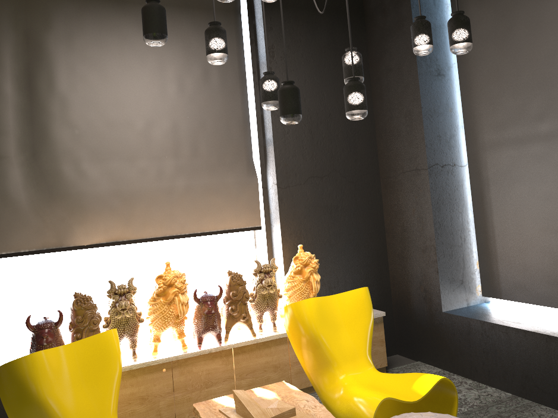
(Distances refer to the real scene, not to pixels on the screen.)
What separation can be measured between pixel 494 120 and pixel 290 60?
1.83m

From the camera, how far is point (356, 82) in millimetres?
2833

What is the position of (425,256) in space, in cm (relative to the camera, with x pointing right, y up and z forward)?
(127, -41, 460)

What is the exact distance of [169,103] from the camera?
4.43 metres

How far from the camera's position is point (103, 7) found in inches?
165

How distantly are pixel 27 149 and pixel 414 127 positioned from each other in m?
3.16

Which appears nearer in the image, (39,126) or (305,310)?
(305,310)

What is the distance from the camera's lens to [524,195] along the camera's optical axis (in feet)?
13.5

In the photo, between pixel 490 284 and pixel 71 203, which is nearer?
pixel 71 203

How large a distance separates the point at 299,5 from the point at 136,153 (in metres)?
2.02

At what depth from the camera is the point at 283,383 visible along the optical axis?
366cm

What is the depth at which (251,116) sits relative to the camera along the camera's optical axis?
15.9 ft

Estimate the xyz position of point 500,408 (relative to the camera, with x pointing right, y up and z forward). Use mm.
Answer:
(1508, -1354, 3682)

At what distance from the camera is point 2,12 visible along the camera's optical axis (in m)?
3.89

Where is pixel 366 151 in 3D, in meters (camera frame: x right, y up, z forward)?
(0.84, 0.56, 5.01)

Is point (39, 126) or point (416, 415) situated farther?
point (39, 126)

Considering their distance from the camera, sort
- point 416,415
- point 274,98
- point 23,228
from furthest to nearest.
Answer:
point 23,228, point 274,98, point 416,415

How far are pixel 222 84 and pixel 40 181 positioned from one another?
1.71m

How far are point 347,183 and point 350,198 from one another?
0.46 ft

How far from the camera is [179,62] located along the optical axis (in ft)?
14.7

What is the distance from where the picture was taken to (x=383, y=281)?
16.6 feet

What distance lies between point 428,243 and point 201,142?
2.14 metres

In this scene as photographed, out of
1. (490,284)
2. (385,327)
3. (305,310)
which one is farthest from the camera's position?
(385,327)
